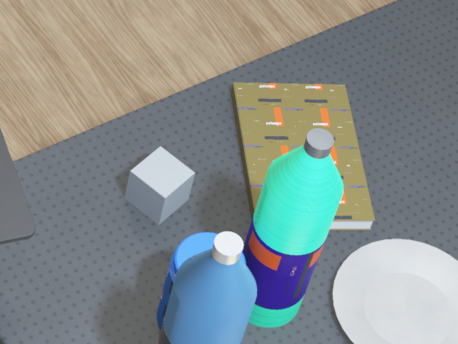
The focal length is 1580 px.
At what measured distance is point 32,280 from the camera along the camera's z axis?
1.893 m

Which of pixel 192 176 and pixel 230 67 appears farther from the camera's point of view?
pixel 230 67

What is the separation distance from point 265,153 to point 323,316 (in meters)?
0.243

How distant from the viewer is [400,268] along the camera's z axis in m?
1.993

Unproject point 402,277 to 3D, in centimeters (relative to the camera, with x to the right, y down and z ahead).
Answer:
(21.9, 13.3, 198.7)

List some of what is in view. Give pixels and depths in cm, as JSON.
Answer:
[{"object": "bottle", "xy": [291, 227], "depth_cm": 175.1}]

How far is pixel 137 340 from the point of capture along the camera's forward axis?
1867 mm

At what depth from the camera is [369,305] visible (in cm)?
195.2

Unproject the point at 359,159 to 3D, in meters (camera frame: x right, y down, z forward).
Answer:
(0.172, -0.016, 2.072)

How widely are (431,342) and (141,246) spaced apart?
1.234 feet

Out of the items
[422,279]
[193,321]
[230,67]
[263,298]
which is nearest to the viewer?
[193,321]

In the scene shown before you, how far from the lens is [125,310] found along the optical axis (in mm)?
1890

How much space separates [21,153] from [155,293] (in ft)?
3.616

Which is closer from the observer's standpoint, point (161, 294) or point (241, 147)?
point (161, 294)

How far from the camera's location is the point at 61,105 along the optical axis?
3045 mm

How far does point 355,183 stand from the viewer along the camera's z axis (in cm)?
204.6

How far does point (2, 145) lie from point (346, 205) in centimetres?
46.1

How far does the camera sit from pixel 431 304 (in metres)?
1.969
